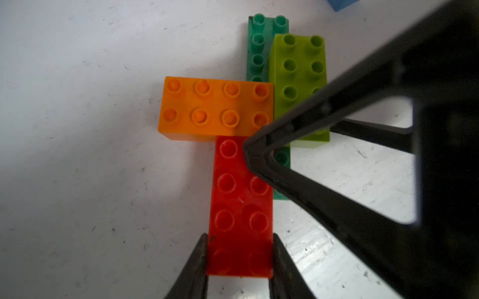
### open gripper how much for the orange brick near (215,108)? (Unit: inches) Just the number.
1.3

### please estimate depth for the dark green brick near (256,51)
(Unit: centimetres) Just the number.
12.3

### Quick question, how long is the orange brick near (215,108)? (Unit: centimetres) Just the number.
6.3

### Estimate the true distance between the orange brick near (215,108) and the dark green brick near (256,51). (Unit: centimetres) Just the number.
5.9

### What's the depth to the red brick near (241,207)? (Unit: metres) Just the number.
0.085

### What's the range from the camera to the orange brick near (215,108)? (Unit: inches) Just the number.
3.8

